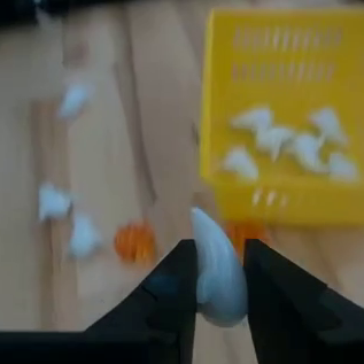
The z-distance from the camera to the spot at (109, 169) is 254 mm.
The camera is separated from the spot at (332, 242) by 211 mm.
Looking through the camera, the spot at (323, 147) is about 246 mm away.
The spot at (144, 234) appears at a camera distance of 208 mm.
